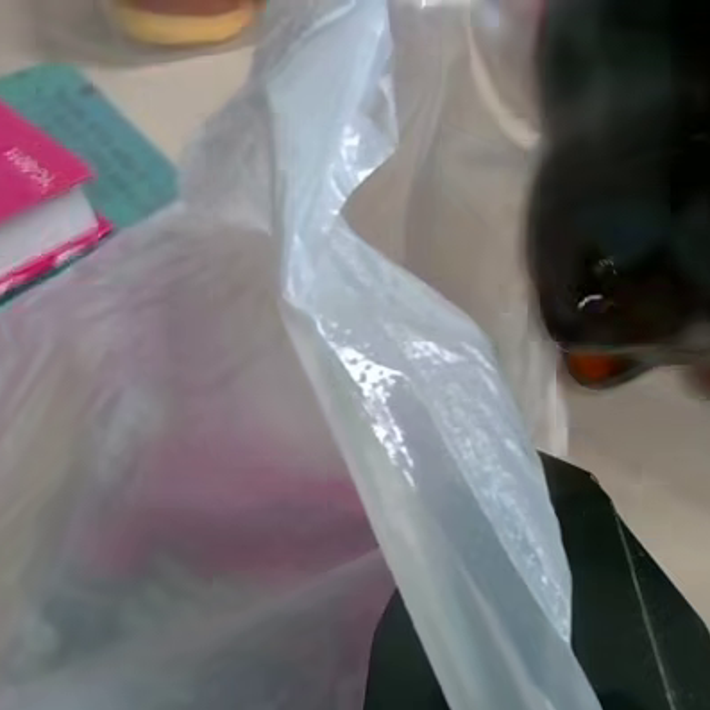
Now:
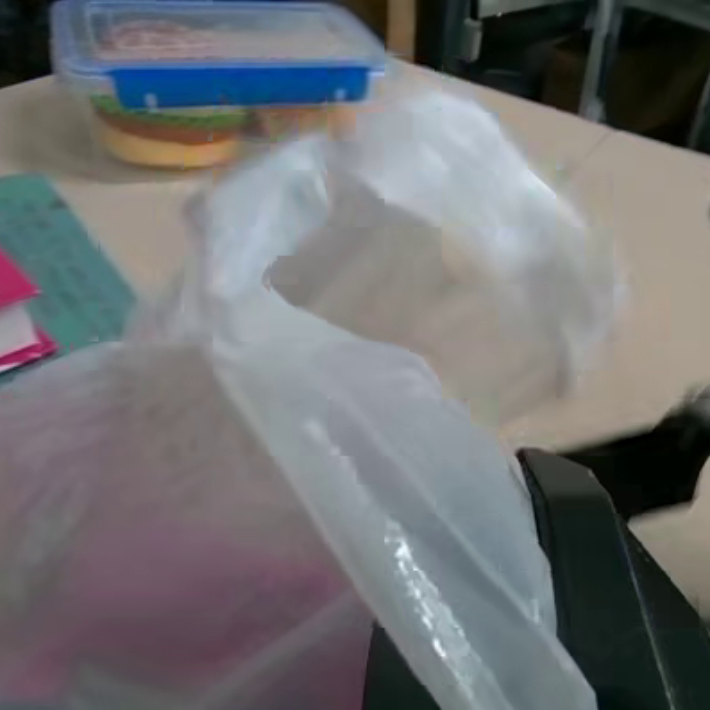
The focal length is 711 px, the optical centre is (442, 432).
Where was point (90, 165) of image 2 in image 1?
[110, 48]
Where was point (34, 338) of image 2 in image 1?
[94, 221]
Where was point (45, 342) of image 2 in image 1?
[103, 224]
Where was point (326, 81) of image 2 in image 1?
out of view
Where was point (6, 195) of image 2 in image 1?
[38, 86]
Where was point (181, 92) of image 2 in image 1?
out of view
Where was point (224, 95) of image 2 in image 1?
out of view
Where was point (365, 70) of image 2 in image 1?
out of view
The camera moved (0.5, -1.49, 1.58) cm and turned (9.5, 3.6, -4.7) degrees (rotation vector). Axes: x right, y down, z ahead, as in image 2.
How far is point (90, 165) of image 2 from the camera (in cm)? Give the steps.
Same point in image 1: (110, 48)
Lens distortion: too large to triangulate
Estimated depth ≈ 45.6 cm
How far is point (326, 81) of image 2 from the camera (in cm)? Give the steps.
Same point in image 1: out of view, so can't triangulate
Estimated depth ≈ 43.9 cm
